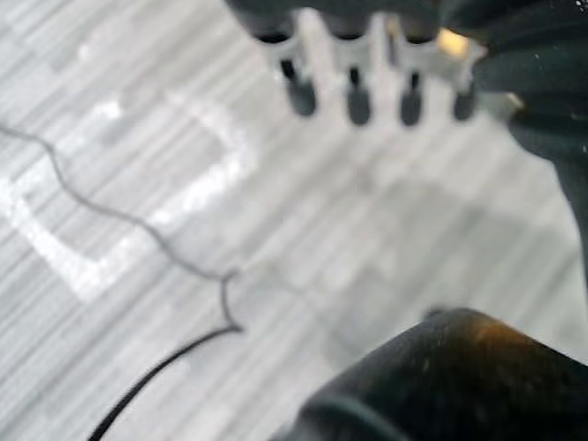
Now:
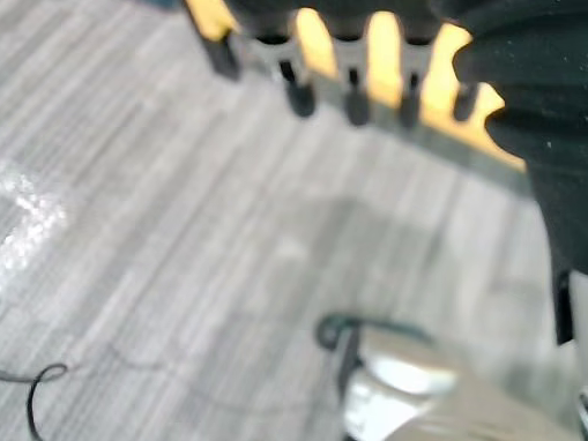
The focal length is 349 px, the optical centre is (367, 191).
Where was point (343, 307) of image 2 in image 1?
[460, 305]
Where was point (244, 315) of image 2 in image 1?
[370, 282]
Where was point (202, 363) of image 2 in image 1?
[329, 310]
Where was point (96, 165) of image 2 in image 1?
[280, 124]
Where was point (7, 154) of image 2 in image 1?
[220, 102]
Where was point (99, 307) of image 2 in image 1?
[263, 240]
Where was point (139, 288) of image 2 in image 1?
[294, 233]
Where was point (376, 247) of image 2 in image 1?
[505, 257]
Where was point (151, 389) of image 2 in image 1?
[288, 318]
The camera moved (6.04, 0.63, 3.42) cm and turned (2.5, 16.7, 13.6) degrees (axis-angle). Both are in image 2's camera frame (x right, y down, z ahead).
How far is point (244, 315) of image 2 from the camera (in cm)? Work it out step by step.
In image 1: (370, 282)
Lens distortion: small
Without the rotation = (370, 282) rotated by (-2.5, -16.7, -13.6) degrees = (291, 311)
Parallax in x = 291 - 244 = 47 px
Pixels from centre = 291 - 367 = -76 px
Depth = (focal length × move right - pixels from centre × move ahead) / parallax = (349 × 6.04 - (-76) × 3.42) / 47 = (2107.96 - (-259.92)) / 47 = 2367.88 / 47 = 50.4 cm
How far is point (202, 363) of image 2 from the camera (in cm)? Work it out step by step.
In image 1: (329, 310)
Lens distortion: small
Without the rotation = (329, 310) rotated by (-2.5, -16.7, -13.6) degrees = (254, 355)
Parallax in x = 254 - 202 = 52 px
Pixels from centre = 254 - 367 = -113 px
Depth = (focal length × move right - pixels from centre × move ahead) / parallax = (349 × 6.04 - (-113) × 3.42) / 52 = (2107.96 - (-386.46)) / 52 = 2494.42 / 52 = 48.0 cm
